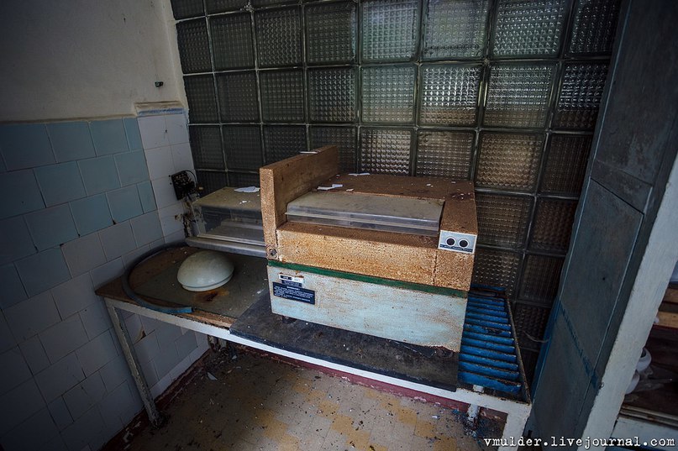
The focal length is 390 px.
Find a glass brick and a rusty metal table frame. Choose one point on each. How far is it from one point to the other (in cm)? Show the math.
Glass brick: pixel (509, 160), depth ≈ 110.7 cm
Rusty metal table frame: pixel (215, 330), depth ≈ 102.8 cm
Gap across the image ≈ 93.9 cm
Depth gap = 110.7 − 102.8 = 7.9 cm
Distance = √(gap across the image² + depth gap²) = √(93.9² + 7.9²) = 94.2 cm
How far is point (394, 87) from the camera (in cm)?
115.8
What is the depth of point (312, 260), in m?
0.849
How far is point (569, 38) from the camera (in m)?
0.976
